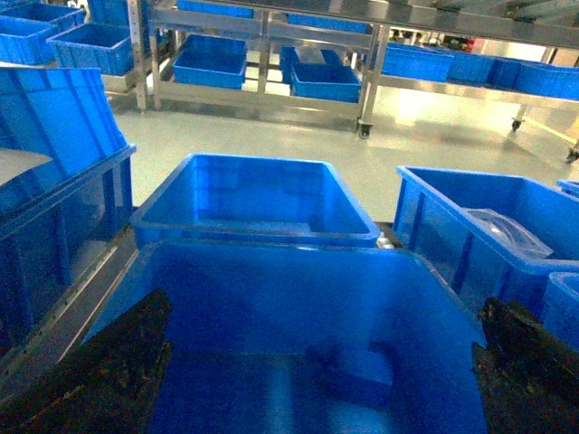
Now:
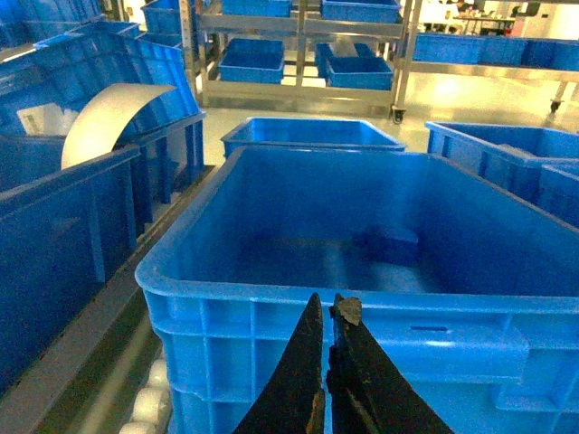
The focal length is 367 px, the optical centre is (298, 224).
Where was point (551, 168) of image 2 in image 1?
[559, 282]
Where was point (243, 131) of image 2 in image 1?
[176, 183]
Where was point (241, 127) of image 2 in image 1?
[174, 178]
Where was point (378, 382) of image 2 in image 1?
on the gripper
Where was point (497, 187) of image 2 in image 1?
hidden
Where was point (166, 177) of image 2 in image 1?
[63, 253]
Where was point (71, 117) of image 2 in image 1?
out of view
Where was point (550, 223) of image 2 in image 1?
out of view
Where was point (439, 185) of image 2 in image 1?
[421, 306]
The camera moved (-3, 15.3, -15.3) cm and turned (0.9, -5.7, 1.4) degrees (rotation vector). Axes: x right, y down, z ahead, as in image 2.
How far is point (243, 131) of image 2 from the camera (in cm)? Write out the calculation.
In image 1: (176, 183)
Lens distortion: small
With the camera's turn undone = (176, 183) rotated by (-0.9, 5.7, -1.4) degrees = (215, 192)
Shift in y = 192 − 131 = 61 px
Pixels from centre = 192 − 224 = -32 px
Depth = (focal length × move down − pixels from centre × move ahead) / shift = (367 × 15.3 − (-32) × (-15.3)) / 61 = (5615.1 − 489.6) / 61 = 5125.5 / 61 = 84.0 cm
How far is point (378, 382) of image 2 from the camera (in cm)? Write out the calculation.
In image 1: it moves with the camera, so can't triangulate
Depth ≈ 6.8 cm
